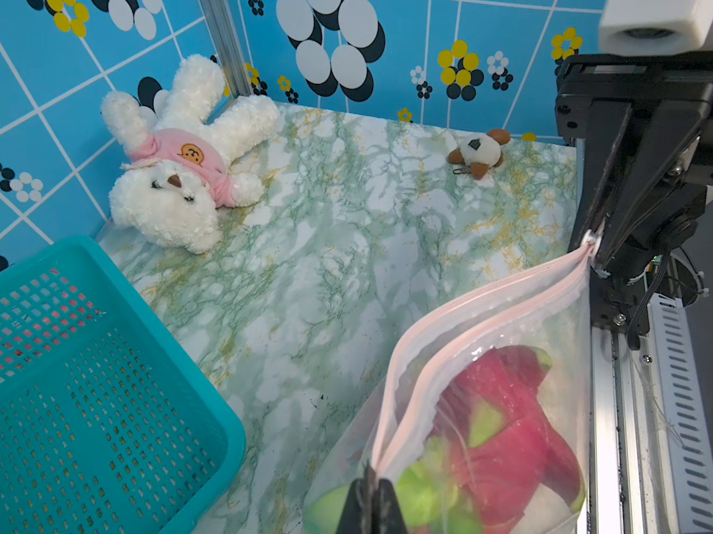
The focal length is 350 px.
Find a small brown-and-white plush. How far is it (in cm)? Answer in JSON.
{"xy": [479, 152], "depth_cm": 59.4}
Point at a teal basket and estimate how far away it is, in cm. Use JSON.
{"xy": [43, 442], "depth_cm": 38.9}
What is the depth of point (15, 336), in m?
0.409
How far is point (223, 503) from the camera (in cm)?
35.5
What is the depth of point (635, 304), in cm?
44.4
